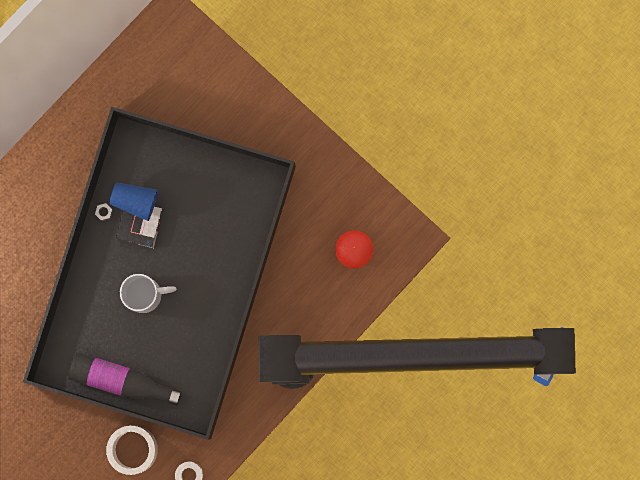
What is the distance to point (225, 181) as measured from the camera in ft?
11.37

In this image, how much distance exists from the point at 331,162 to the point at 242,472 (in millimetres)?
1032

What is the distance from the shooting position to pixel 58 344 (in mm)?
3438

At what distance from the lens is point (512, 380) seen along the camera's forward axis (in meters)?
4.15

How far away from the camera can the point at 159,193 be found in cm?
346.6

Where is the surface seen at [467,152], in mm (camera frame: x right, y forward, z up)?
(379, 4208, 225)

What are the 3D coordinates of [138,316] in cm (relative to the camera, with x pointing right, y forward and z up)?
(-38.2, 344.1, -16.1)

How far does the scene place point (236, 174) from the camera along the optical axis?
136.48 inches

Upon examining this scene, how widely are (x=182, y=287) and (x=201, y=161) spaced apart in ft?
0.89

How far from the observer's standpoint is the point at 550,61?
4.23 m

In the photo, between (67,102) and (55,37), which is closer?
(55,37)

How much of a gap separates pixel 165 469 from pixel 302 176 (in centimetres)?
67.8

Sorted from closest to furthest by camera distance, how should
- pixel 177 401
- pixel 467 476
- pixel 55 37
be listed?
pixel 55 37 < pixel 177 401 < pixel 467 476

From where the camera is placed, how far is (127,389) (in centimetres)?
336.9

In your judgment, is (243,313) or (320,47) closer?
(243,313)

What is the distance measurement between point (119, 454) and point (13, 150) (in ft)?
2.24

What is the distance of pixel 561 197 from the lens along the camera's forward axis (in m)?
4.19
